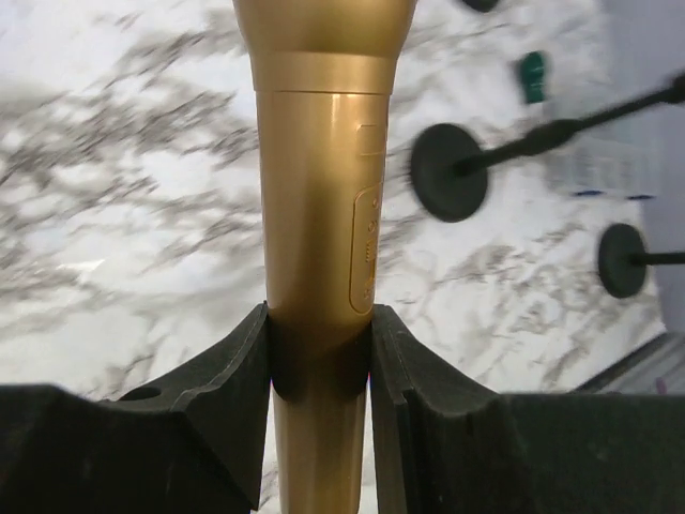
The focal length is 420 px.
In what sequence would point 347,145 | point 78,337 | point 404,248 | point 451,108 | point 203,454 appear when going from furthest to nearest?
point 451,108, point 404,248, point 78,337, point 347,145, point 203,454

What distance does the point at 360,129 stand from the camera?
9.9 cm

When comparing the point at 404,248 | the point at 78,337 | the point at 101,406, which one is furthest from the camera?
the point at 404,248

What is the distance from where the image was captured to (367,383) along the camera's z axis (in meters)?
0.137

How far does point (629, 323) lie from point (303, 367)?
2.186 ft

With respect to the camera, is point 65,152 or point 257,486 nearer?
point 257,486

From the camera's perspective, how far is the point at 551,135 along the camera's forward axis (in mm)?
365

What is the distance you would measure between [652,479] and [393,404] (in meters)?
0.049

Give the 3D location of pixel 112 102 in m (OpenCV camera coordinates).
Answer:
(-0.180, -0.124, 0.321)

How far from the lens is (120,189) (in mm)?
321

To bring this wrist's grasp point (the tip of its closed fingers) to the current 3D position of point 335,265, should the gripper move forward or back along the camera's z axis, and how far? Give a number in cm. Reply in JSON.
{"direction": "back", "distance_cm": 3.9}

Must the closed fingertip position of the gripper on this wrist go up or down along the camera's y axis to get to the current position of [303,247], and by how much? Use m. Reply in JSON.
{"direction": "up", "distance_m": 0.022}

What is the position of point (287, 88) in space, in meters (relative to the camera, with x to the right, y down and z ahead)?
(-0.013, -0.039, 0.094)

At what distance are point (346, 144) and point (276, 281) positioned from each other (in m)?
0.042

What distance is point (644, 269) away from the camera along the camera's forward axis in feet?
2.033

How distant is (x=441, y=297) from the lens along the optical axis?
1.505 feet

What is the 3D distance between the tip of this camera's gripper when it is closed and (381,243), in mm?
283

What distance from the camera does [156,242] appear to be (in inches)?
13.01

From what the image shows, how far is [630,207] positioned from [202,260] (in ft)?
2.075

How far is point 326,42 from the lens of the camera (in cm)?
8.8

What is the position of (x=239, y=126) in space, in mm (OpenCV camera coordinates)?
(-93, -118, 365)

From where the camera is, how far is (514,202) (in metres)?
0.519

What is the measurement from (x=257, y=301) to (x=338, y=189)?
0.278m

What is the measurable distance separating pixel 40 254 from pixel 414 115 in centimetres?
36.7

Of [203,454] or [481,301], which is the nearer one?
[203,454]

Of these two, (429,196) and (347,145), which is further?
(429,196)

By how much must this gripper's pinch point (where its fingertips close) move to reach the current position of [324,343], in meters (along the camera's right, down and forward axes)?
(0.001, 0.004, -0.031)
